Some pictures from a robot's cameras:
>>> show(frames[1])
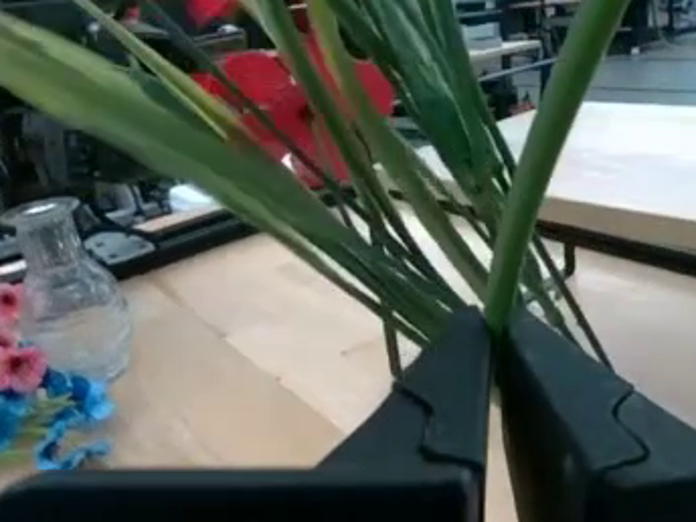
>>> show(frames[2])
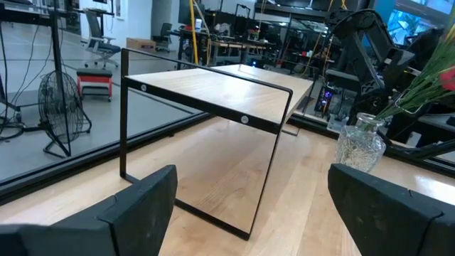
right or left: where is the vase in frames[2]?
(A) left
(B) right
B
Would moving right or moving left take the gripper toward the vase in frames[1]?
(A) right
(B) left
B
